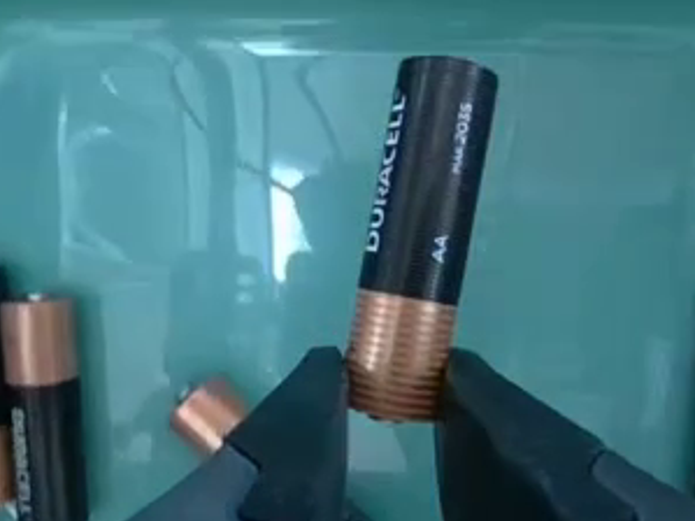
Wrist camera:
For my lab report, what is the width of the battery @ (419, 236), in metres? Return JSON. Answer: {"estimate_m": 0.013}
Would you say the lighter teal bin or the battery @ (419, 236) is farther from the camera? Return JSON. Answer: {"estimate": "lighter teal bin"}
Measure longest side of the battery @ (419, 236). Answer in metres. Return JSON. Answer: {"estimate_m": 0.048}
